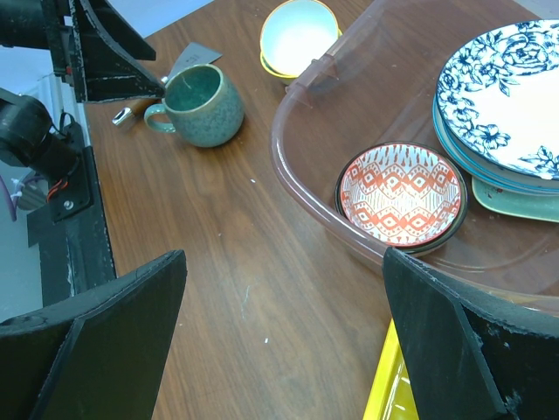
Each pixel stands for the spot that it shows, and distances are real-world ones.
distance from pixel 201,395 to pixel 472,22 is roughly 63.0 cm
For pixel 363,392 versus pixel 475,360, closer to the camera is pixel 475,360.
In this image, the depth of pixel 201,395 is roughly 37.6 cm.
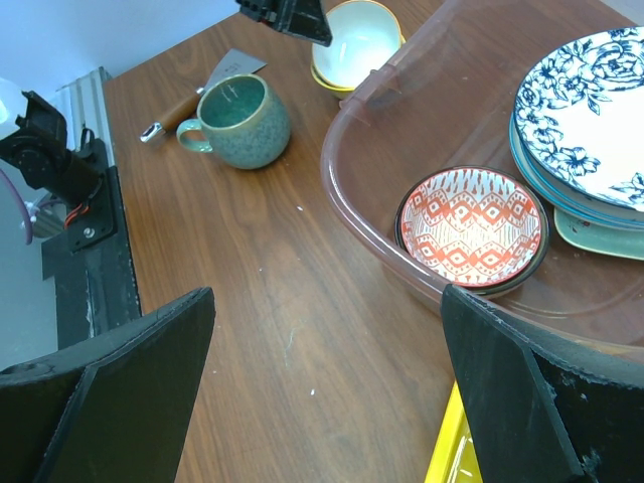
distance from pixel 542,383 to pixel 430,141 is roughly 43.8 cm
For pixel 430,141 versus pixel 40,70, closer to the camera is pixel 430,141.
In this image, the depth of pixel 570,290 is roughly 36.5 cm.
